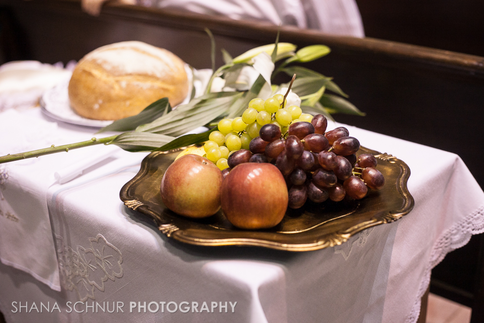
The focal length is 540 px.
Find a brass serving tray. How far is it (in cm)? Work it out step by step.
Pixel: (291, 226)
Opposite edges: (122, 200), (410, 209)
Size in the image = √((410 - 122)² + (209 - 200)²) = 288 px
True size ≈ 30.8 cm
Distance = focal length × true size / size in the image = 540 × 30.8 / 288 = 57.8 cm
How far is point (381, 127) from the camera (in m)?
1.163
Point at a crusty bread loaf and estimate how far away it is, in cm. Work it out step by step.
Pixel: (126, 81)
Opposite edges: (68, 91), (184, 69)
Size in the image = √((184 - 68)² + (91 - 69)²) = 118 px
True size ≈ 20.4 cm
Distance = focal length × true size / size in the image = 540 × 20.4 / 118 = 93.4 cm
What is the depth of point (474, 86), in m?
0.951
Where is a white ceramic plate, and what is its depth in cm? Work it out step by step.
Pixel: (68, 115)
Opposite edges: (41, 110), (191, 88)
Size in the image = √((191 - 41)² + (110 - 88)²) = 152 px
True size ≈ 26.8 cm
Distance = focal length × true size / size in the image = 540 × 26.8 / 152 = 95.2 cm
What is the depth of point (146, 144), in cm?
72.6
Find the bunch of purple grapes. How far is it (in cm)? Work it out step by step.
Pixel: (313, 161)
Opposite edges: (234, 152), (383, 179)
Size in the image = √((383 - 234)² + (179 - 152)²) = 151 px
True size ≈ 16.7 cm
Distance = focal length × true size / size in the image = 540 × 16.7 / 151 = 59.7 cm
